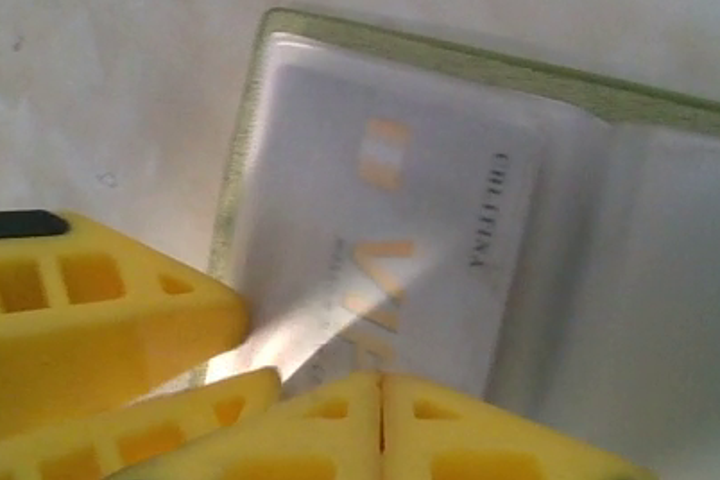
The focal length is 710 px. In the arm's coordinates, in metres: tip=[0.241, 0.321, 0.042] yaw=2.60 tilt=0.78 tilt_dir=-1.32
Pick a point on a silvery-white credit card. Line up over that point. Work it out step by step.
Silvery-white credit card: at (391, 172)
Where the gripper would land: (456, 376)
Error right in the picture ≈ -0.012 m
Error up in the picture ≈ 0.032 m
Picture right, in the arm's axes = (cos(yaw), sin(yaw)) = (cos(2.60), sin(2.60)) = (-0.857, 0.516)
Picture up, in the arm's axes = (-sin(yaw), cos(yaw)) = (-0.516, -0.857)
Move = error right × picture right + error up × picture up = -0.012 × (-0.857, 0.516) + 0.032 × (-0.516, -0.857) = (-0.006, -0.034) m
Goal = tip + move = (0.241, 0.321) + (-0.006, -0.034) = (0.235, 0.287) m
Length of the move = √((-0.006)² + (-0.034)²) = 0.035 m
Lined up before the move (within 0.02 m)? 0.035 ≥ 0.02, so no
